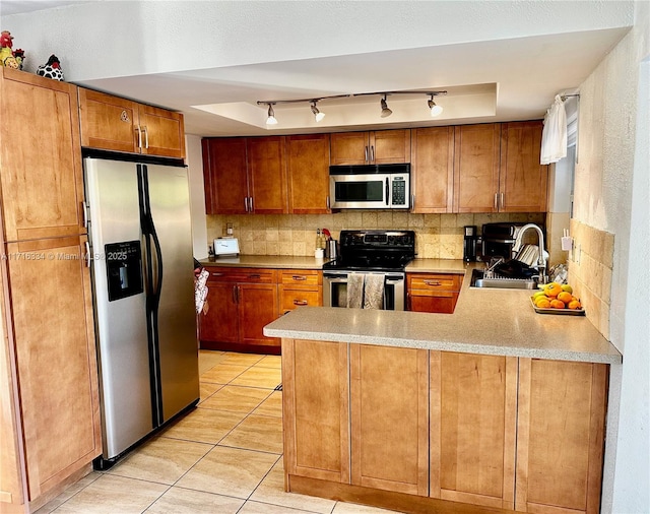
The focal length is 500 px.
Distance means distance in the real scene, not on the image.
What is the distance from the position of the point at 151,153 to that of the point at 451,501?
2.63m

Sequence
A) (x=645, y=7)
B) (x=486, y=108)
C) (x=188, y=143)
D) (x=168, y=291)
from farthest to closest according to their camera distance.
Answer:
(x=188, y=143), (x=486, y=108), (x=168, y=291), (x=645, y=7)

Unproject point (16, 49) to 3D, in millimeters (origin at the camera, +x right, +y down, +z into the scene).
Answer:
(-1619, -1091, 2609)

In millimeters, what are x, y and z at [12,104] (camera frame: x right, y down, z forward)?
(-1418, -694, 2256)

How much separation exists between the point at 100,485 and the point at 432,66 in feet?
9.15

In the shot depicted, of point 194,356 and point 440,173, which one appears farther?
point 440,173

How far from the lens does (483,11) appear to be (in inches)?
76.3

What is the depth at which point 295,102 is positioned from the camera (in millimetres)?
4305

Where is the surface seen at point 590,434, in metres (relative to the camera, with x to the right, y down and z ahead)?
(1.14, 0.76, 2.13)

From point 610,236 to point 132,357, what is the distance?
2614 millimetres

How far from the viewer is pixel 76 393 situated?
2658 mm

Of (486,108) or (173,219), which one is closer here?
(173,219)

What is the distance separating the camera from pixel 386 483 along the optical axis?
2414 mm

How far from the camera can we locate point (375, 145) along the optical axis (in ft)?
15.3

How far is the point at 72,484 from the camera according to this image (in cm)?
273

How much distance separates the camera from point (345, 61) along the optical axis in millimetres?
2236

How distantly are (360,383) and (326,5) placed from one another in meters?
1.72

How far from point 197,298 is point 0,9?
7.14 feet

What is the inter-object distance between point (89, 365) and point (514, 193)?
3.57m

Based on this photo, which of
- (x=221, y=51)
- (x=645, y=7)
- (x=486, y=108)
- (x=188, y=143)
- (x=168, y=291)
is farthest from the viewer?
(x=188, y=143)

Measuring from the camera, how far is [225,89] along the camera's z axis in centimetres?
277

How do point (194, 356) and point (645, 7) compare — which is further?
point (194, 356)

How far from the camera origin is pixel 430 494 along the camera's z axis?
2352 millimetres
